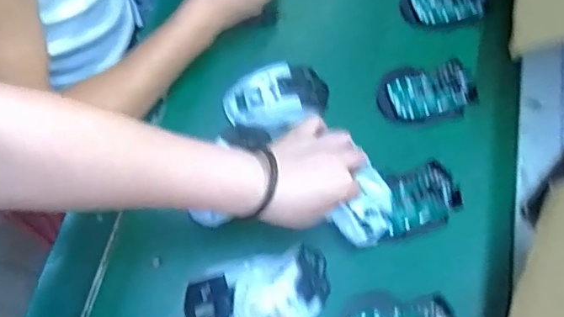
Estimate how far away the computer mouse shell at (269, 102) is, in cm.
55.4
